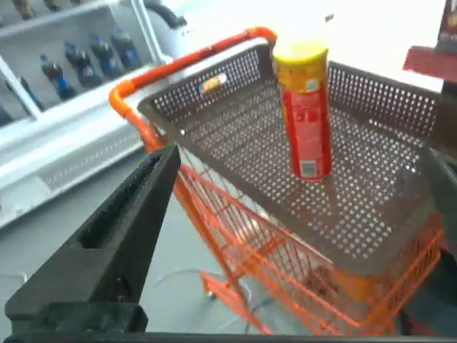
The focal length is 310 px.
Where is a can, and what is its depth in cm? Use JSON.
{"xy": [300, 56], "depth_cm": 35.9}
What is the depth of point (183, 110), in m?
0.678
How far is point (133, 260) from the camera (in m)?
0.088
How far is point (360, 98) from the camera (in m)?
0.616
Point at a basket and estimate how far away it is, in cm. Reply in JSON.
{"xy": [298, 225], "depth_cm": 40.7}
